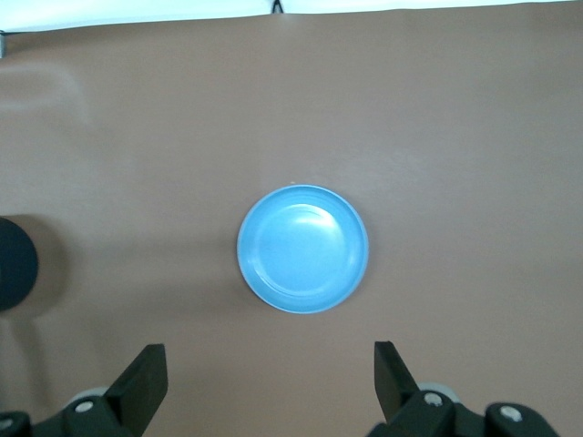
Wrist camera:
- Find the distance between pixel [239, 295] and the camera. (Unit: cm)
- 56.8 centimeters
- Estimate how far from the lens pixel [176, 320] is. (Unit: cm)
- 57.2 centimeters
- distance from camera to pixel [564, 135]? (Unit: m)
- 0.543 meters
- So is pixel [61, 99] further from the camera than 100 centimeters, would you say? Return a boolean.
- False
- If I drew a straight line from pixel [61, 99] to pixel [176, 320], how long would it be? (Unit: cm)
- 40.4 centimeters
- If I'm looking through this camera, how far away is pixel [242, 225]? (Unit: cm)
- 53.7 centimeters
